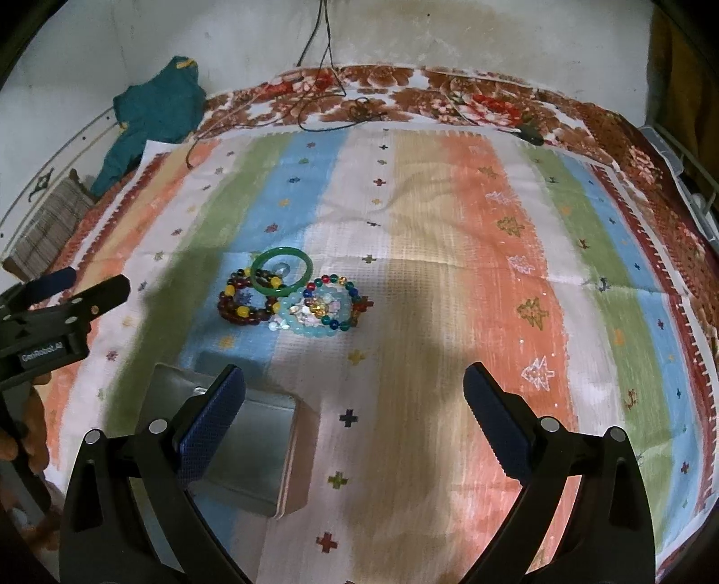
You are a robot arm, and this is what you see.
If I drew a straight line from the surface at [142, 333] to the surface at [338, 246], how long would it be? (Unit: cm)
28.3
What's the depth of the surface at [164, 299] in this frame? (Unit: cm)
30.5
What depth would a depth sensor at the camera report for the surface at [290, 166]? (Unit: cm)
45.2
Estimate the true distance between the surface at [231, 436] and the surface at [290, 166]. (Unit: cm)
43.4
What's the distance to the surface at [414, 201] from the camera position? (Unit: cm)
36.7
What's the camera depth reading for the surface at [495, 299]? (Unit: cm)
27.4
